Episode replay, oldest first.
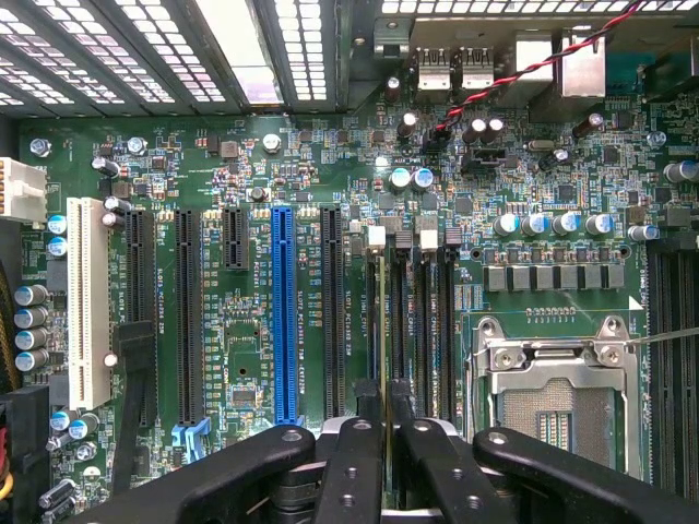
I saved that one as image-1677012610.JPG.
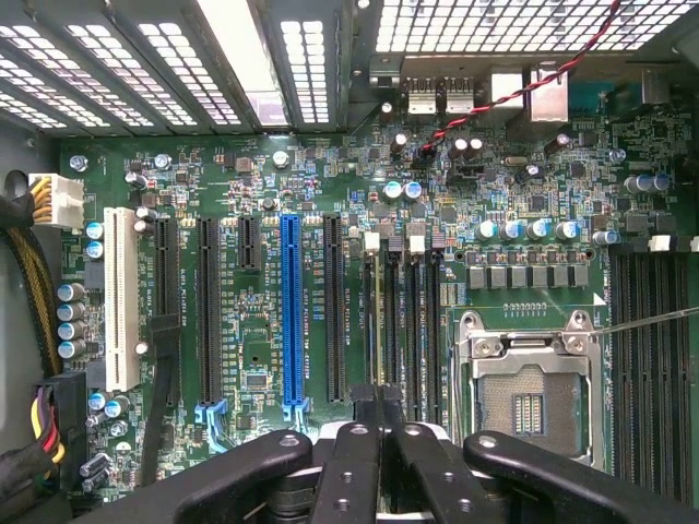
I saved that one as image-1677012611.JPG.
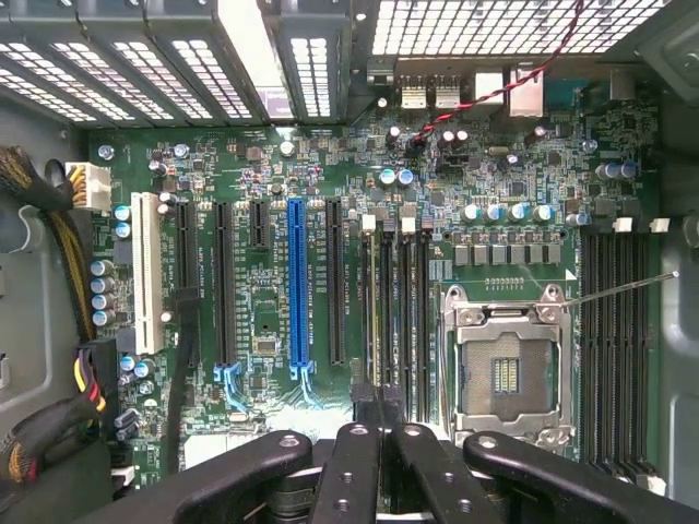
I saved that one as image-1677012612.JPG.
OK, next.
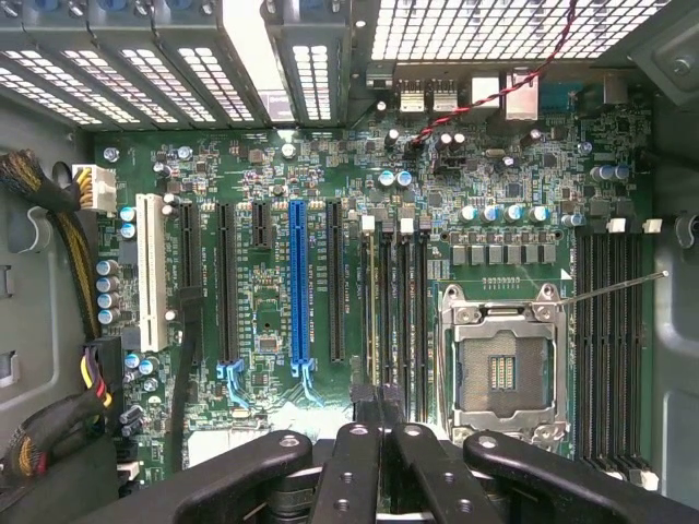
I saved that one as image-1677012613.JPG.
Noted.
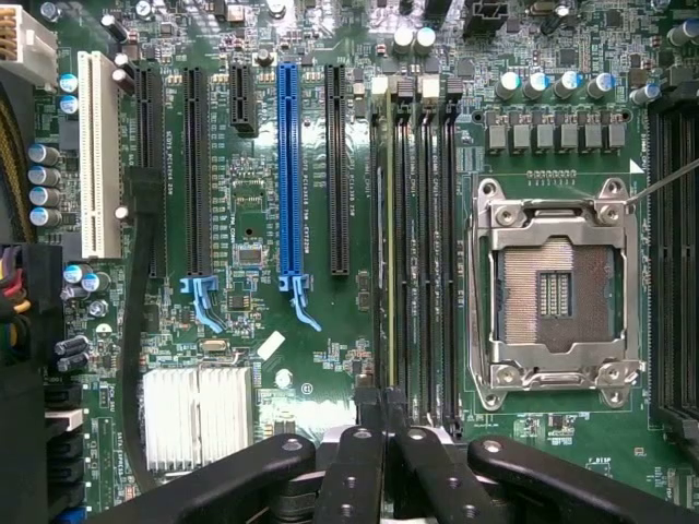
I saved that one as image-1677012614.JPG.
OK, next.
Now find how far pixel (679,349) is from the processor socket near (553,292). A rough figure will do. 6 centimeters
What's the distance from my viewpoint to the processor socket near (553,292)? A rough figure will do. 19 centimeters
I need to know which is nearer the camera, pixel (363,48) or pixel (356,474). pixel (356,474)
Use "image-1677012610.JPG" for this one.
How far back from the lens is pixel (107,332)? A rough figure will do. 18 centimeters
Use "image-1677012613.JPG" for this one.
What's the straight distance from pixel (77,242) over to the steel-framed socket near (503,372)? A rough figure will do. 25 centimeters
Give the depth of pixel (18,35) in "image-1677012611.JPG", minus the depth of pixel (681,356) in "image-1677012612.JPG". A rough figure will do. -11 centimeters
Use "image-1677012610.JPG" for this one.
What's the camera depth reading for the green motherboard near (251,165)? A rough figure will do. 19 centimeters
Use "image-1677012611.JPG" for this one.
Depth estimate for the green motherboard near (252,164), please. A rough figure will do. 22 centimeters
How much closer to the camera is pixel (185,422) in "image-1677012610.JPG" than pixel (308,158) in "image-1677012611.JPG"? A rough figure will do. 4 centimeters
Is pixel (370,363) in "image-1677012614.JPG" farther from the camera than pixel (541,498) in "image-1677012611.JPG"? yes
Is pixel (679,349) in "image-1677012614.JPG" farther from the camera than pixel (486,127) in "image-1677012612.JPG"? no
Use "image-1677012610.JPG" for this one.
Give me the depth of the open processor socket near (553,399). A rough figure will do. 19 centimeters
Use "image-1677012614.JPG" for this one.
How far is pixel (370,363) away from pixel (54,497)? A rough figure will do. 15 centimeters
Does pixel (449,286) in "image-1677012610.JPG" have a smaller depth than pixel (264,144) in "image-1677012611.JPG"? yes
